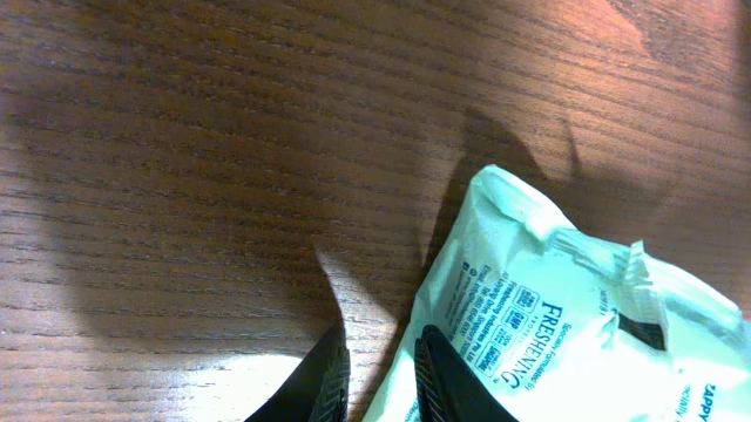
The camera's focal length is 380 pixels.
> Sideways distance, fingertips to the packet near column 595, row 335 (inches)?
Close to 1.9 in right.
